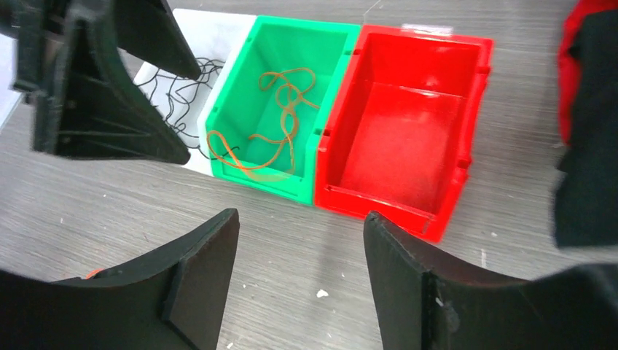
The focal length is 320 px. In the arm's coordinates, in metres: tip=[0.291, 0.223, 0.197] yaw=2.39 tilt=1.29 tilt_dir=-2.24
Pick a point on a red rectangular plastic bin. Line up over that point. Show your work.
Red rectangular plastic bin: pixel (408, 139)
Where the gripper would land: (348, 267)
Error right in the picture ≈ 0.073 m
Error up in the picture ≈ 0.131 m
Picture right, in the arm's axes = (cos(yaw), sin(yaw)) = (cos(2.39), sin(2.39)) = (-0.731, 0.683)
Picture up, in the arm's axes = (-sin(yaw), cos(yaw)) = (-0.683, -0.731)
Move = error right × picture right + error up × picture up = 0.073 × (-0.731, 0.683) + 0.131 × (-0.683, -0.731) = (-0.143, -0.046) m
New position = tip + move = (0.291, 0.223) + (-0.143, -0.046) = (0.148, 0.177) m
Distance to move = √((-0.143)² + (-0.046)²) = 0.150 m
Lined up already (within 0.02 m)? 0.150 ≥ 0.02, so no
